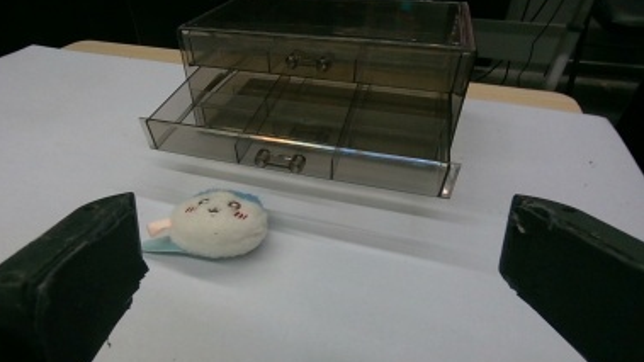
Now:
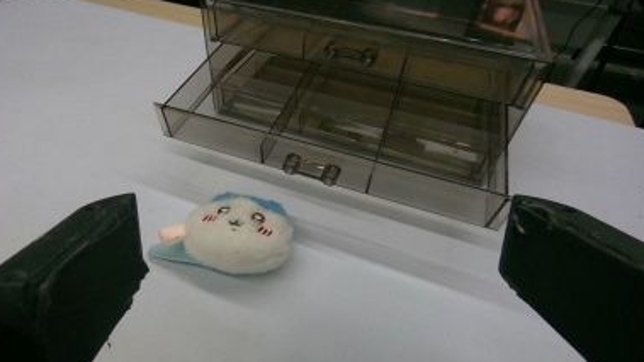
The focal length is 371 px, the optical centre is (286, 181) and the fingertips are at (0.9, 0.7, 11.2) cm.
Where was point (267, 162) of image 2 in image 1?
[242, 162]
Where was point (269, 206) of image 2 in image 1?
[245, 196]
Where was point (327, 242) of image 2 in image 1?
[300, 228]
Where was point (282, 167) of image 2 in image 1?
[255, 162]
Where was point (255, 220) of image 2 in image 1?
[232, 206]
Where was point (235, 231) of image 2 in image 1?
[213, 216]
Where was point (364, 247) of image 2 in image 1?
[335, 229]
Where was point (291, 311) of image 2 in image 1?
[269, 287]
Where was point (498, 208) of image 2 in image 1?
[445, 174]
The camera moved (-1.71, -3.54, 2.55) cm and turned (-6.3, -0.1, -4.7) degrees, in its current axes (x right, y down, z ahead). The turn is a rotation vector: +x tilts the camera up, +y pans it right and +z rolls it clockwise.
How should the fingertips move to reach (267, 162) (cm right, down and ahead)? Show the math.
In image 1: (242, 162)
Lens distortion: small
Without the rotation = (242, 162) rotated by (6.3, 0.1, 4.7) degrees = (246, 117)
Disparity in y = 117 - 162 = -45 px
Pixels from centre = 117 - 181 = -64 px
Depth = (focal length * move down - pixels from centre * move ahead) / disparity = (371 * (-3.54) - (-64) * 2.55) / (-45) = (-1313.34 - (-163.2)) / (-45) = -1150.14 / (-45) = 25.6 cm
Right of the camera = (x - centre x) * depth / focal length = (267 - 286) * 25.6 / 371 = -1.3 cm
Down from the camera = (y - centre y) * depth / focal length = (162 - 181) * 25.6 / 371 = -1.3 cm
From the fingertips = (right, down, depth) - fingertips = (-1.3, -1.3, 25.6) - (0.9, 0.7, 11.2) = (-2.2, -2.0, 14.4) cm
Between the fingers? no
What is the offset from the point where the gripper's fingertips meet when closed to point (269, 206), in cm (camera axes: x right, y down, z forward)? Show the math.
In image 1: (245, 196)
Lens distortion: small
Without the rotation = (245, 196) rotated by (6.3, 0.1, 4.7) degrees = (246, 152)
Disparity in y = 152 - 206 = -54 px
Pixels from centre = 152 - 181 = -29 px
Depth = (focal length * move down - pixels from centre * move ahead) / disparity = (371 * (-3.54) - (-29) * 2.55) / (-54) = (-1313.34 - (-73.95)) / (-54) = -1239.39 / (-54) = 23.0 cm
Right of the camera = (x - centre x) * depth / focal length = (269 - 286) * 23.0 / 371 = -1.1 cm
Down from the camera = (y - centre y) * depth / focal length = (206 - 181) * 23.0 / 371 = 1.5 cm
From the fingertips = (right, down, depth) - fingertips = (-1.1, 1.5, 23.0) - (0.9, 0.7, 11.2) = (-2.0, 0.8, 11.8) cm
Between the fingers? no
